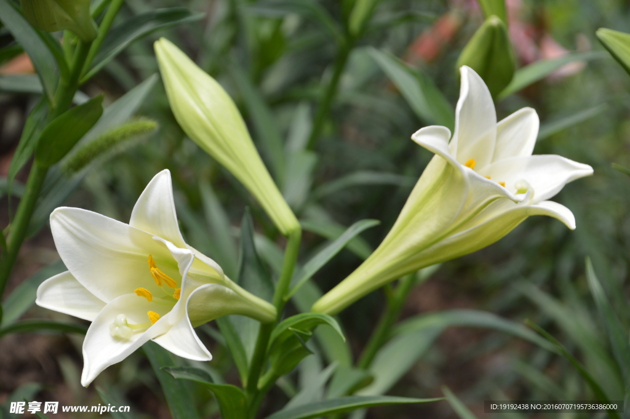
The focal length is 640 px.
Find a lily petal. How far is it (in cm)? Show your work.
Location: (104, 253)
Edge pixels: (50, 223), (157, 288)
Apparent size = √((157 − 50)² + (288 − 223)²) = 125 px
Real size ≈ 5.7 cm
Depth = focal length × real size ÷ apparent size = 640 × 5.7 ÷ 125 = 29.2 cm
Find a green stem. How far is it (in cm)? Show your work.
Location: (267, 328)
Edge pixels: (250, 413), (298, 229)
Apparent size = √((298 − 250)² + (413 − 229)²) = 190 px
Real size ≈ 9.9 cm
Depth = focal length × real size ÷ apparent size = 640 × 9.9 ÷ 190 = 33.3 cm
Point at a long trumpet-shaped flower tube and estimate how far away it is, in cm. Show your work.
Location: (466, 192)
Edge pixels: (330, 314), (537, 128)
Apparent size = √((537 − 330)² + (314 − 128)²) = 278 px
Real size ≈ 13.5 cm
Depth = focal length × real size ÷ apparent size = 640 × 13.5 ÷ 278 = 31.1 cm
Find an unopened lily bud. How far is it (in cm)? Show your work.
Location: (219, 128)
Edge pixels: (157, 42), (293, 231)
Apparent size = √((293 − 157)² + (231 − 42)²) = 233 px
Real size ≈ 12.8 cm
Depth = focal length × real size ÷ apparent size = 640 × 12.8 ÷ 233 = 35.2 cm
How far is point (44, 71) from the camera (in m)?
0.333
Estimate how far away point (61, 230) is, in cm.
28.3
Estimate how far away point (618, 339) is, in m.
0.344
